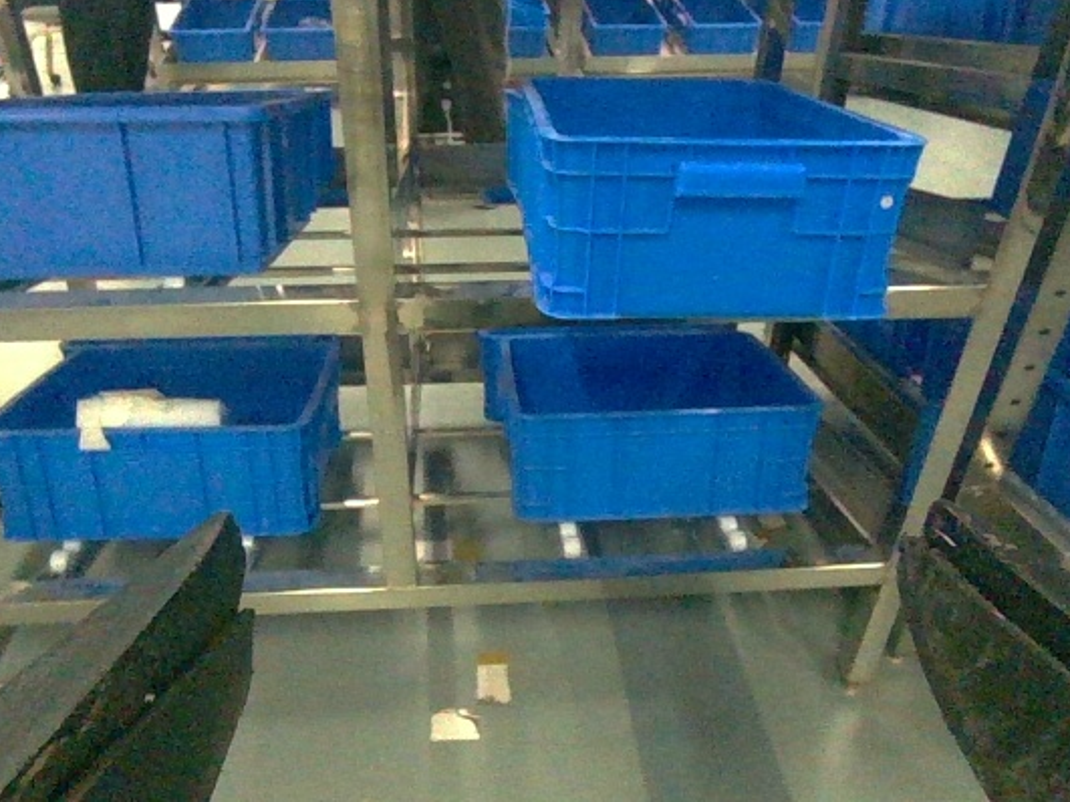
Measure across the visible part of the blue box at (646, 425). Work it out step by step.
Physical size ≈ 41.8 cm
Opposite edges: (506, 425), (817, 425)
Size in pixels = 817 - 506 = 311 px
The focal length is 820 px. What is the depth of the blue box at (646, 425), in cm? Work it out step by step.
Depth = focal length * physical size / size in pixels = 820 * 41.8 / 311 = 110.2 cm
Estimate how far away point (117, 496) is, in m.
1.063
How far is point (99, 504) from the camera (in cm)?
106.8
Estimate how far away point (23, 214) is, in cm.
81.3
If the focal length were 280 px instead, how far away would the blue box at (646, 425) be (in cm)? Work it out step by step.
Depth = focal length * physical size / size in pixels = 280 * 41.8 / 311 = 37.6 cm
